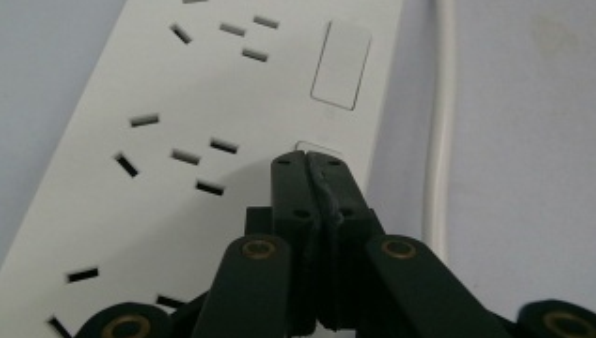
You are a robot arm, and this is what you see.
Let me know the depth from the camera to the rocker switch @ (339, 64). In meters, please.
0.130 m, roughly.
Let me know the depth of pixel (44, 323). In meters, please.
0.093 m, roughly.
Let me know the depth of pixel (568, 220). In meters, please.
0.154 m, roughly.
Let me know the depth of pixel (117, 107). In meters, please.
0.113 m, roughly.
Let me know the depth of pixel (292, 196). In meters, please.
0.085 m, roughly.
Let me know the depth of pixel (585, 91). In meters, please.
0.174 m, roughly.
